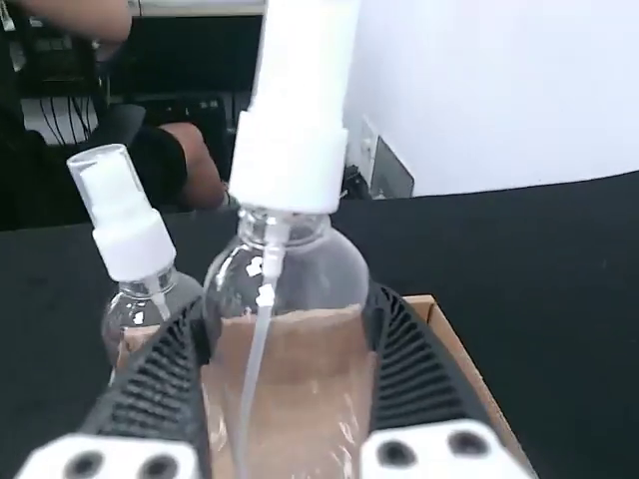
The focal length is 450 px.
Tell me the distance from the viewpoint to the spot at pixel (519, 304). 30.1 centimetres.
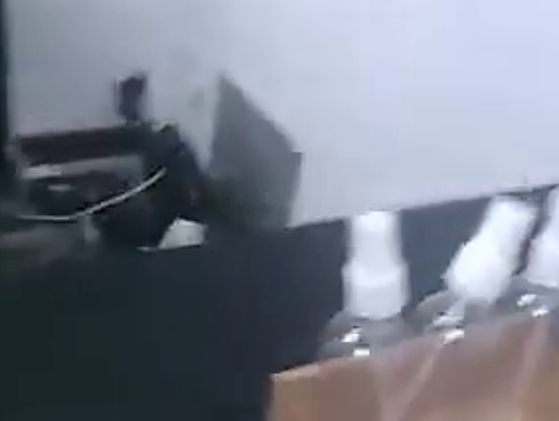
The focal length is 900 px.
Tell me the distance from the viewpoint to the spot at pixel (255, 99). 153.2 centimetres.
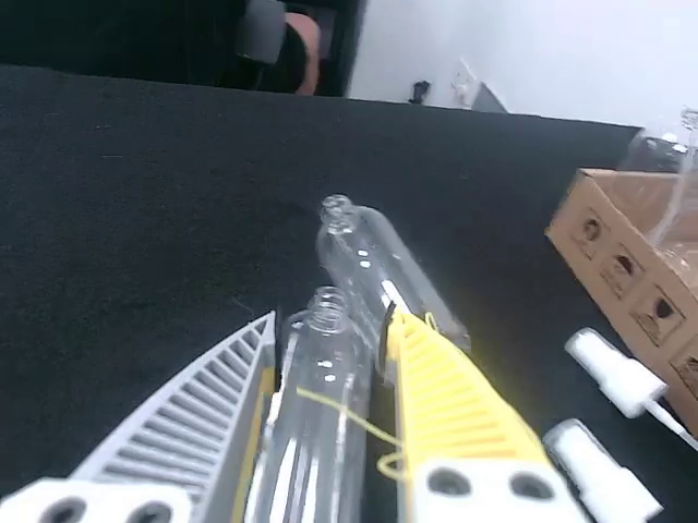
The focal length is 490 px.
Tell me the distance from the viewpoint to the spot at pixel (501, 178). 37.7 centimetres.
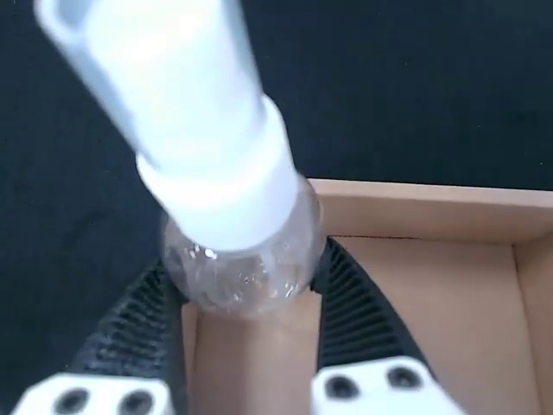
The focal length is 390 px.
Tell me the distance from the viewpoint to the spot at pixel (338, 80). 22.3 centimetres.
